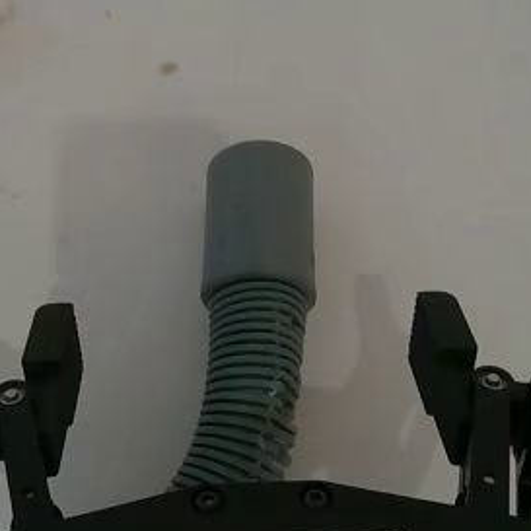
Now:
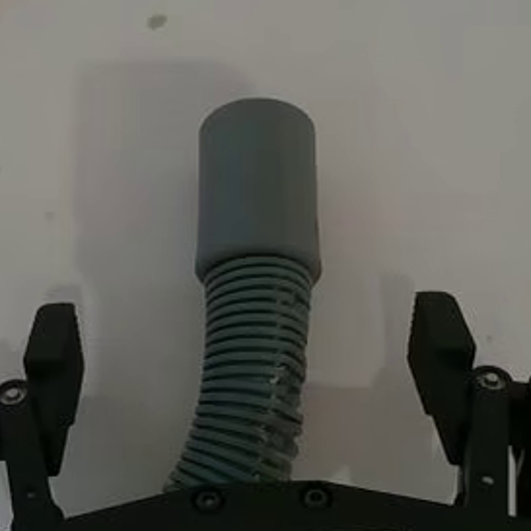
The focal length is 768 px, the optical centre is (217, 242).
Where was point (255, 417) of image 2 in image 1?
[254, 425]
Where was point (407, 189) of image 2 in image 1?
[391, 232]
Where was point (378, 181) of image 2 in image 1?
[365, 223]
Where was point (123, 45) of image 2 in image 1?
[135, 89]
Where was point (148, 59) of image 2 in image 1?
[158, 103]
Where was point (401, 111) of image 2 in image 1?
[388, 161]
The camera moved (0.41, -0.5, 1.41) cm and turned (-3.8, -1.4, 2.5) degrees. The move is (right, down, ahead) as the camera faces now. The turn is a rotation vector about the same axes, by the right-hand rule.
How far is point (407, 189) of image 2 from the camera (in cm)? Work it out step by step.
Match in image 1: (391, 232)
Lens distortion: small
Corrected for the turn = (391, 232) rotated by (3.8, 1.4, -2.5) degrees = (410, 173)
Disparity in y = 173 - 189 = -16 px
Pixels from centre = 173 - 242 = -69 px
Depth = (focal length · move down - pixels from centre · move ahead) / disparity = (768 · (-0.5) - (-69) · 1.41) / (-16) = (-384 - (-97.29)) / (-16) = -286.71 / (-16) = 17.9 cm
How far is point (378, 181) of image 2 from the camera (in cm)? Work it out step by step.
Match in image 1: (365, 223)
Lens distortion: small
Corrected for the turn = (365, 223) rotated by (3.8, 1.4, -2.5) degrees = (383, 165)
Disparity in y = 165 - 181 = -16 px
Pixels from centre = 165 - 242 = -77 px
Depth = (focal length · move down - pixels from centre · move ahead) / disparity = (768 · (-0.5) - (-77) · 1.41) / (-16) = (-384 - (-108.57)) / (-16) = -275.43 / (-16) = 17.2 cm
